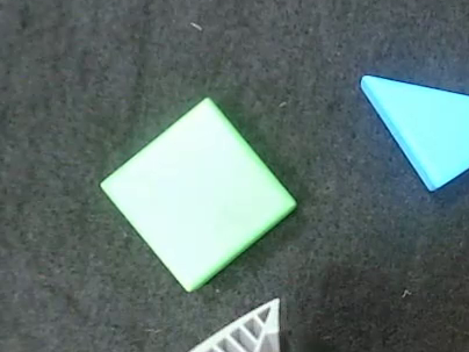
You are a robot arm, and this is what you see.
<question>If this image were mirrored left-to-right, would the light blue triangle then be to the right or left of the green square?</question>
<answer>left</answer>
<question>Between saying the light blue triangle is on the photo's right and saying it is on the photo's left, which is accurate, the first or the second?</question>
<answer>the first</answer>
